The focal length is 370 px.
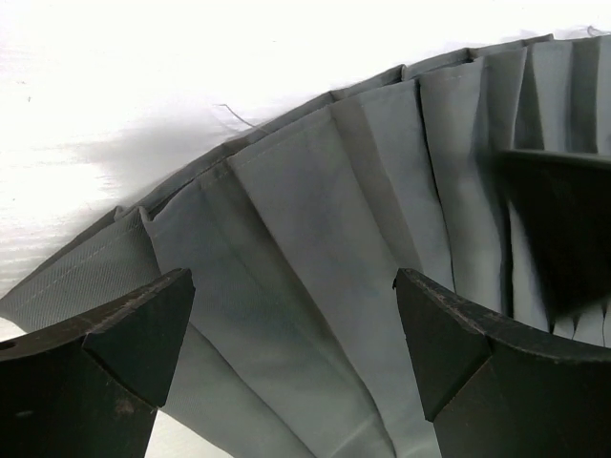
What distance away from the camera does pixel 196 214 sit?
202 mm

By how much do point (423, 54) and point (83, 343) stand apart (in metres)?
0.26

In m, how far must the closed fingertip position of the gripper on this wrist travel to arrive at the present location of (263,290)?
0.08

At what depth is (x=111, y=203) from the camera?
189mm

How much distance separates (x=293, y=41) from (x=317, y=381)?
0.21 meters

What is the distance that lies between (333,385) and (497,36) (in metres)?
0.28

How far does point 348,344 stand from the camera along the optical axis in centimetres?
24.7

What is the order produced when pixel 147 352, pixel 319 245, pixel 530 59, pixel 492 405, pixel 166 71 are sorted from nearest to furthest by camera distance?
pixel 492 405
pixel 147 352
pixel 166 71
pixel 319 245
pixel 530 59

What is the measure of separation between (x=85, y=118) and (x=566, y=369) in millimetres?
206

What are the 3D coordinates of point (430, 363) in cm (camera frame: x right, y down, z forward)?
(3.6, 3.8, 11.0)

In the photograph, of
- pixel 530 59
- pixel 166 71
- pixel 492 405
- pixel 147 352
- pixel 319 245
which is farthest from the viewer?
pixel 530 59

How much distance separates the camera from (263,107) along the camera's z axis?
21.2 centimetres

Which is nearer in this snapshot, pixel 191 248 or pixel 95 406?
pixel 95 406

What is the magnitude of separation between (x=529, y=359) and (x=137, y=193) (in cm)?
18.6

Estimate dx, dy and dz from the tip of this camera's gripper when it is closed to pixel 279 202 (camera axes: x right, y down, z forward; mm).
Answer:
(-11, -34, 63)

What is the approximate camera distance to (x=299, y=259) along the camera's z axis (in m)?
0.22

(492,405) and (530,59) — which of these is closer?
(492,405)

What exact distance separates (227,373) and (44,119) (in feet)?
0.54

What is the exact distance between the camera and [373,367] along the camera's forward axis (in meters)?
0.26

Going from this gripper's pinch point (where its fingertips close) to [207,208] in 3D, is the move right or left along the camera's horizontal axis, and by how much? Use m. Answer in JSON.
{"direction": "left", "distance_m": 0.049}

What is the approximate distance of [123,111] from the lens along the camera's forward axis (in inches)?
7.26

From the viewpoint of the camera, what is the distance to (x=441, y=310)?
0.10 metres

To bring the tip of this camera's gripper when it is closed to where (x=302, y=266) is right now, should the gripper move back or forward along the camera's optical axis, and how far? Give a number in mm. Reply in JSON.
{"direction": "forward", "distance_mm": 75}

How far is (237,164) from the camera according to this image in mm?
200

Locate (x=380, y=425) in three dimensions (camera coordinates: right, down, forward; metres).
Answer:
(0.054, 0.143, 0.279)

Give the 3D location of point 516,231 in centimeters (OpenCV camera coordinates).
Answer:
(15.6, -0.2, 27.9)
